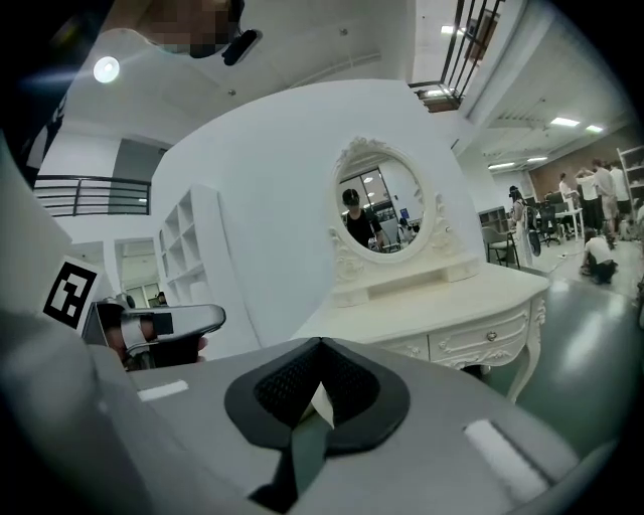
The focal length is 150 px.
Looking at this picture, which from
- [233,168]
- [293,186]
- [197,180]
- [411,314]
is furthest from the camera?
[197,180]

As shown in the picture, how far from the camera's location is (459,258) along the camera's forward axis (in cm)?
55.1

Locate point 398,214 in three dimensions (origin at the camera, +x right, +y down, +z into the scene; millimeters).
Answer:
(396, -248, 722)

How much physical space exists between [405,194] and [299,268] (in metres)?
0.726

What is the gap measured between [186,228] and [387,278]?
144.7 cm

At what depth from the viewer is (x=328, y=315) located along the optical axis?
0.692m

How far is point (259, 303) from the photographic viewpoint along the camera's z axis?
1.071m

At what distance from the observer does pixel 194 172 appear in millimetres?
1214

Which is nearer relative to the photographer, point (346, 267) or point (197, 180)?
point (346, 267)

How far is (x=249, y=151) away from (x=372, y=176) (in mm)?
950

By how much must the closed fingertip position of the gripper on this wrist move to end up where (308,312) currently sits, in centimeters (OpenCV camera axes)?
(-8.3, 26.5, 83.3)

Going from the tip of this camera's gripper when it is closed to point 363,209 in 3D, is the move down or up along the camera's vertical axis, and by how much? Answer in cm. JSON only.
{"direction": "up", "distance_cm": 33.6}

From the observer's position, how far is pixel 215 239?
3.371 ft

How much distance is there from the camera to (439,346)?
362mm

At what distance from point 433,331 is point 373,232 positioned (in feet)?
1.782

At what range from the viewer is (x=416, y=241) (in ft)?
2.244

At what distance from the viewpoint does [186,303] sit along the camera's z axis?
3.868 feet

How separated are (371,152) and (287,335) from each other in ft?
4.210

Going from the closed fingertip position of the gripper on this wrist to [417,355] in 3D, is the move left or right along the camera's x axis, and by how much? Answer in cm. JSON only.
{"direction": "right", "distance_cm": 30.3}

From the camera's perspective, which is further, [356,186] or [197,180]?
[197,180]

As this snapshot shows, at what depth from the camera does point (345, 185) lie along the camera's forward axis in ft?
2.558

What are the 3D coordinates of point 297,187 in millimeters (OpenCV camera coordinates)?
(-152, -453, 856)

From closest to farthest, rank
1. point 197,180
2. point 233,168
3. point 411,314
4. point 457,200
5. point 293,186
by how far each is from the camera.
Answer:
1. point 411,314
2. point 457,200
3. point 293,186
4. point 233,168
5. point 197,180

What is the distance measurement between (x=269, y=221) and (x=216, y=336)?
2.863ft

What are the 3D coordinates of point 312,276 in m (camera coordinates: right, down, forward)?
(-0.060, 0.081, 0.895)

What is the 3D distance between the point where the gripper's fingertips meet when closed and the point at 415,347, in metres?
0.455

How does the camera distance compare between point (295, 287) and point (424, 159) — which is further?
point (295, 287)
